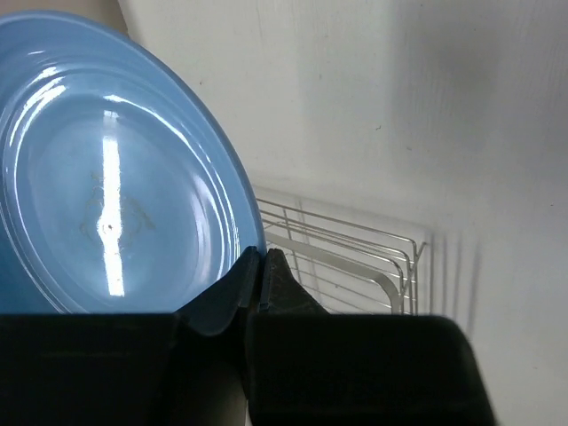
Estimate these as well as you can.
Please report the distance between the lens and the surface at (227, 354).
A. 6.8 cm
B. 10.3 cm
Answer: A. 6.8 cm
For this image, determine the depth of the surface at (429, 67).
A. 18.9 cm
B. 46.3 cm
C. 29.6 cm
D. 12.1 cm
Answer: C. 29.6 cm
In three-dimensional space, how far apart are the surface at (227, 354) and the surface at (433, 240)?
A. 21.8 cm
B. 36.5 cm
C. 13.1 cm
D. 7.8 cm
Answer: B. 36.5 cm
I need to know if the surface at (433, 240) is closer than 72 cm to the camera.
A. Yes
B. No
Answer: A. Yes
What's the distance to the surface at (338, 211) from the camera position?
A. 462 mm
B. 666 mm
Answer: A. 462 mm
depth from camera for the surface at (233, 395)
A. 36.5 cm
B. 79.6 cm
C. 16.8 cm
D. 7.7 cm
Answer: D. 7.7 cm
